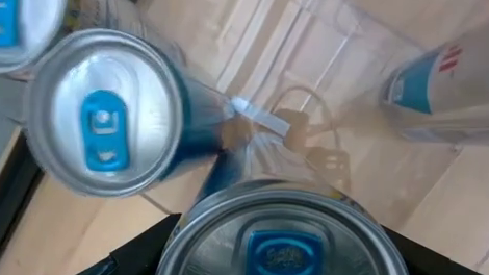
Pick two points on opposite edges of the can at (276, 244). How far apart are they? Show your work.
True span ≈ 4.5 cm
Opposite edges: (167, 245), (392, 243)
Span in pixels = √((392 − 167)² + (245 − 243)²) = 225 px
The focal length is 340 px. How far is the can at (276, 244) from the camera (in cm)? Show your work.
Distance from the camera = focal length × true span / span in pixels = 340 × 4.5 / 225 = 6.8 cm
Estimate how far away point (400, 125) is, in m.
0.211
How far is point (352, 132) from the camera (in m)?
0.227
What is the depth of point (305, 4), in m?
0.222
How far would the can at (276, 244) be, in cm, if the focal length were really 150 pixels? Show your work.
Distance from the camera = focal length × true span / span in pixels = 150 × 4.5 / 225 = 3.0 cm
